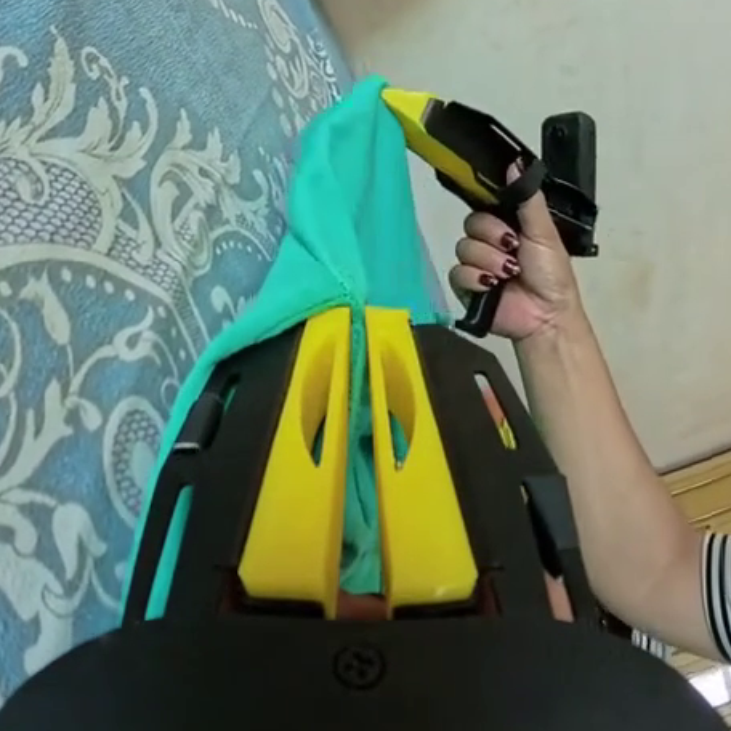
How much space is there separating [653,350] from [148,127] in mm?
1829

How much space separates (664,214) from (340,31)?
1043mm

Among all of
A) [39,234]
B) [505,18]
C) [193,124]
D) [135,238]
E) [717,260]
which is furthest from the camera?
[717,260]

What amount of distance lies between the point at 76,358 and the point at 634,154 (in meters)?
1.316

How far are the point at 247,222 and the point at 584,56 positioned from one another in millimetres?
1016

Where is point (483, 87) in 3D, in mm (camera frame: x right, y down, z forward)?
(280, -641, 898)

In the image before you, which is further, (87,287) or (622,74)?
(622,74)

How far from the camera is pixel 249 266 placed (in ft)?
0.892

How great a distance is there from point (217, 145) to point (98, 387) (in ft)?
0.638

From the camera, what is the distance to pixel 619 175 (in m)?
1.045

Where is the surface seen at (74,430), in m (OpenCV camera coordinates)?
(-0.093, 0.023, 0.126)

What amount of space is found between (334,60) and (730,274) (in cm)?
150.2

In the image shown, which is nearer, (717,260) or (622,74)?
(622,74)

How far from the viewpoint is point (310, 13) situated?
2.015 feet

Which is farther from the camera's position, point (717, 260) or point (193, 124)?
point (717, 260)

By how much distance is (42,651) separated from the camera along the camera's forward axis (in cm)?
9.0

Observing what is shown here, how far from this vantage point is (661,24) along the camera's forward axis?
2.410 feet

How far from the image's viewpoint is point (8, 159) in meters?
0.113

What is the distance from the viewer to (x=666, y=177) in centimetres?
103.6

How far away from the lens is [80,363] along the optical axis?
0.442ft

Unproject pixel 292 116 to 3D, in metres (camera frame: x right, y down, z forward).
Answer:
(-0.077, -0.263, 0.425)

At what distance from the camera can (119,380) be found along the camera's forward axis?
5.89 inches

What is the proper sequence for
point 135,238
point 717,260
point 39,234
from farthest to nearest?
point 717,260
point 135,238
point 39,234
